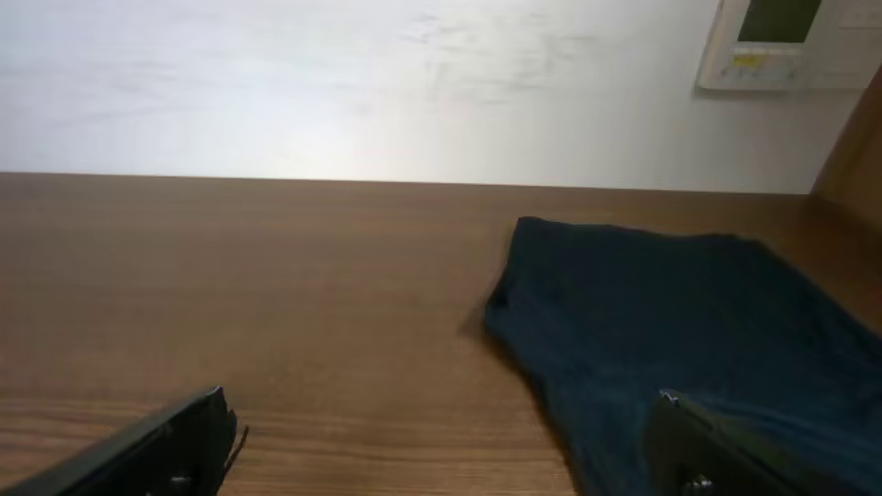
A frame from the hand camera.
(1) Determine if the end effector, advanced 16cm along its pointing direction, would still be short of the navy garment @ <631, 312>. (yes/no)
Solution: yes
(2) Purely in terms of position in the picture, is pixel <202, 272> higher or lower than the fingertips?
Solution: higher
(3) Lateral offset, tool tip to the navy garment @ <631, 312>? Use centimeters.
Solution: right: 16.4cm
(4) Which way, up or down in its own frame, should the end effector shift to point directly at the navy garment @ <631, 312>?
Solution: down
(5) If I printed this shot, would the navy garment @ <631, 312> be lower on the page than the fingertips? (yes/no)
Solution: no
